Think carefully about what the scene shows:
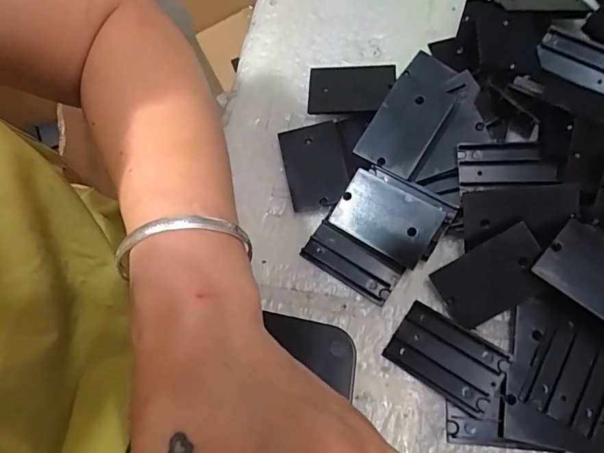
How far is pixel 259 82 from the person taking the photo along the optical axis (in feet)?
1.01

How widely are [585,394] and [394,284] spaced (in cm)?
10.3

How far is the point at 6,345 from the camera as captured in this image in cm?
18.8

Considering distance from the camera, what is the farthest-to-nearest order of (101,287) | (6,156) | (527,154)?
(101,287) > (527,154) > (6,156)

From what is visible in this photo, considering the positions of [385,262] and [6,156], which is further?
[385,262]

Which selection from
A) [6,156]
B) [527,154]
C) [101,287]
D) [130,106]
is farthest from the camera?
[101,287]

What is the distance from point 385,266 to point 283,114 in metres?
0.12

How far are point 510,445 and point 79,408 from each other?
0.24 m

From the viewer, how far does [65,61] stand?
0.747 feet

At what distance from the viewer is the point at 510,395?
225 mm

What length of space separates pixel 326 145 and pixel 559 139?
0.418 ft

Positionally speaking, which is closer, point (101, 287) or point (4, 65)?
point (4, 65)

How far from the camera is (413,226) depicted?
251 millimetres

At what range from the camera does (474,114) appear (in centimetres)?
26.5

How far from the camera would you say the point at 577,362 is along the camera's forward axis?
224mm

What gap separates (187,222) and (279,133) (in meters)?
0.13

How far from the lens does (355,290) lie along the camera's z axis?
0.26m

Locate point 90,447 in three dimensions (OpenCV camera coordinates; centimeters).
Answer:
(-12.6, 13.2, 27.3)

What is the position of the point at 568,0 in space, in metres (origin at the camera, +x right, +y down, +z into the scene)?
(0.178, -0.151, 0.306)

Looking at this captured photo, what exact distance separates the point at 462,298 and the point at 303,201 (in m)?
0.10

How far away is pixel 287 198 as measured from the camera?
0.28m

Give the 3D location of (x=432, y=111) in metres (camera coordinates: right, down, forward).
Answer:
(0.075, -0.066, 0.264)
